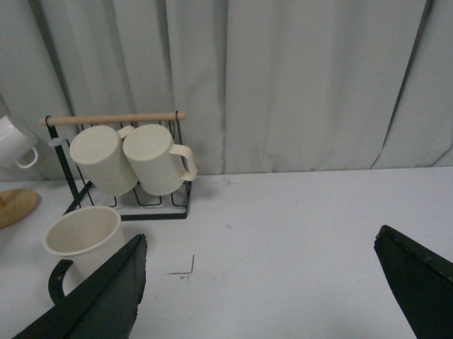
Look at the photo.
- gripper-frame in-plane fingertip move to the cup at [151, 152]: left by 0.119 m / down by 0.110 m
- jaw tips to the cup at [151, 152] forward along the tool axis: 0.296 m
